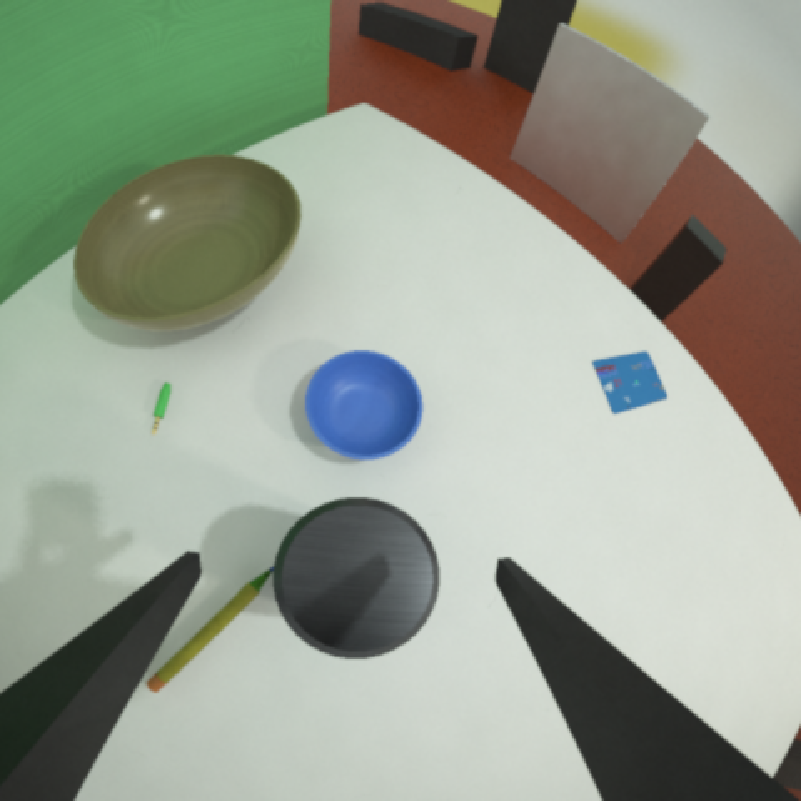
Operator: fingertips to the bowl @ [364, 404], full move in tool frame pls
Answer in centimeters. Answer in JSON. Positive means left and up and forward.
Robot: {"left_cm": -1.0, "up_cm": 1.9, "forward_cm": 20.3}
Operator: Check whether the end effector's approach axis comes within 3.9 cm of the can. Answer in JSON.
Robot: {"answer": true}
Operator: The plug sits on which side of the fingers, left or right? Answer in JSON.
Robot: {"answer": "left"}
